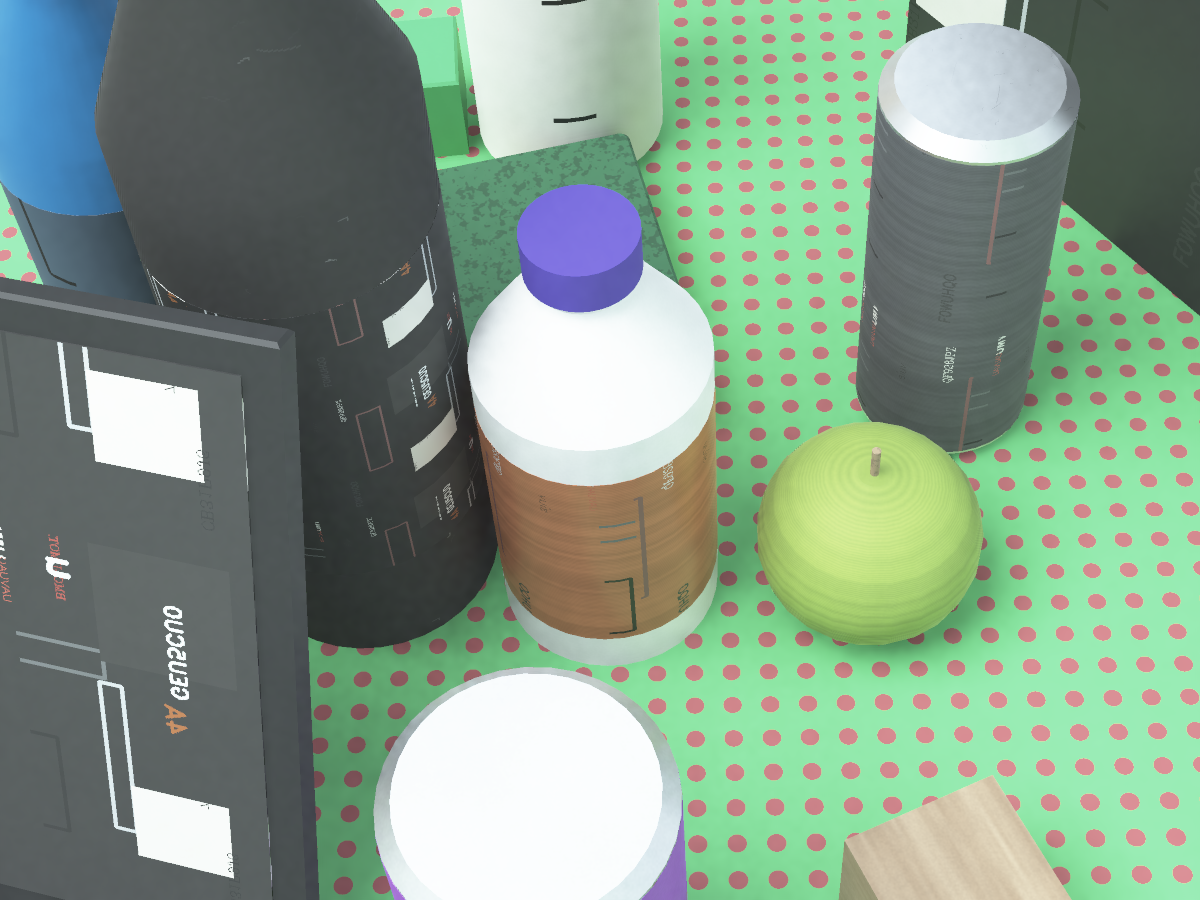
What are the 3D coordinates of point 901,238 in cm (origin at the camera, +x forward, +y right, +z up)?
(54.6, 8.3, 5.8)

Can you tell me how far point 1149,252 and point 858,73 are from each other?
13.3 cm

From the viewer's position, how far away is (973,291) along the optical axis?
551mm

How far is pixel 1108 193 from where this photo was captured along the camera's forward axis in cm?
65.1

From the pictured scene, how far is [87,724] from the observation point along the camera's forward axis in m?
0.484

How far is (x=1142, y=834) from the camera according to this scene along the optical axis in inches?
21.15

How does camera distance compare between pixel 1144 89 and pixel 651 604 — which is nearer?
pixel 651 604

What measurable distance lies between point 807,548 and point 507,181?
0.187m

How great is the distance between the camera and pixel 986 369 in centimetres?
58.0

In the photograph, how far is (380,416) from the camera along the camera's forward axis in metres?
0.504

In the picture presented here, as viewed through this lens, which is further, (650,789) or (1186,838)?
(1186,838)

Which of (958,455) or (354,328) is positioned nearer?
(354,328)

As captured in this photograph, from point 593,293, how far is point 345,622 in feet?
0.502

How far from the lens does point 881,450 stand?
547mm

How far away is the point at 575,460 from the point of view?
1.632ft

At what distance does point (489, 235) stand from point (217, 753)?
0.744ft

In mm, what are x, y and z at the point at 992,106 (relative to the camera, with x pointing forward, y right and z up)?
(517, 102, 90)
